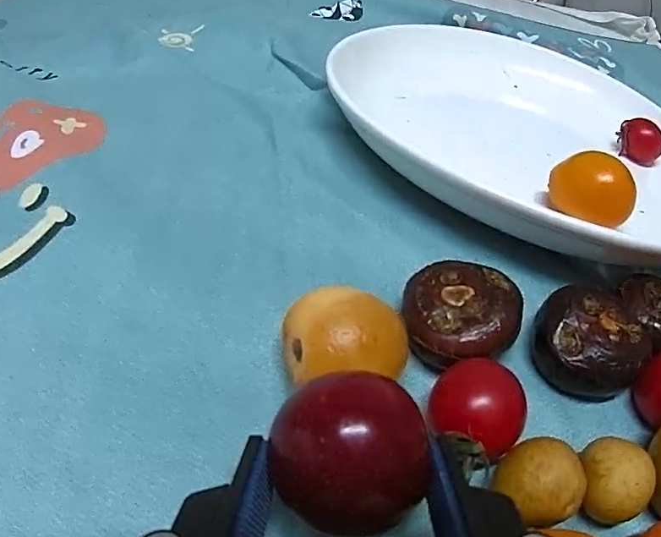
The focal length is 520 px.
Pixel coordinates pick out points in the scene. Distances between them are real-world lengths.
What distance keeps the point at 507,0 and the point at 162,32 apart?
0.47m

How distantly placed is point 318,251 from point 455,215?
0.07 m

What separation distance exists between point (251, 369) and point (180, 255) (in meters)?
0.06

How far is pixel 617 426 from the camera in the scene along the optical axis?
158 mm

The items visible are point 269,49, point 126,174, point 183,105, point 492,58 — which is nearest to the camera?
point 126,174

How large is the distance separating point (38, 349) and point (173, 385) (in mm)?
50

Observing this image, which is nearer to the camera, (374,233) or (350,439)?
(350,439)

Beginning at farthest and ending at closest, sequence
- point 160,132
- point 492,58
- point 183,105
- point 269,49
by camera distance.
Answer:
point 492,58, point 269,49, point 183,105, point 160,132

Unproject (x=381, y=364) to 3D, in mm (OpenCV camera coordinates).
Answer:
(14, 27, 143)

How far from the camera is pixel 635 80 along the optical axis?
1.206 feet

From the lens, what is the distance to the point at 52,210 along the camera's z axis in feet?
0.63

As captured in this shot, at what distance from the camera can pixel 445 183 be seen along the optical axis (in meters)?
0.20

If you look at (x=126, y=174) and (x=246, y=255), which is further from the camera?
(x=126, y=174)

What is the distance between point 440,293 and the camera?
17.1cm

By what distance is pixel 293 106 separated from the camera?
0.925 ft

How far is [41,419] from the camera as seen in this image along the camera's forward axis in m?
0.14

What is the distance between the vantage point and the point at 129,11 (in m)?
0.40

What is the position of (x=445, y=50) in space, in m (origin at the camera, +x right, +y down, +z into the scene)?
(0.083, -0.162, 0.353)

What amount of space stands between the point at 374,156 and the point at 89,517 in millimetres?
202

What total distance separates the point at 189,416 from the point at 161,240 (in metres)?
0.07

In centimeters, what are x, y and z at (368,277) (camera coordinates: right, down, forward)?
(1.4, 0.3, 19.4)

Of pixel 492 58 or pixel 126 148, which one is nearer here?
pixel 126 148

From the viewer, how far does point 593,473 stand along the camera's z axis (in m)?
0.13
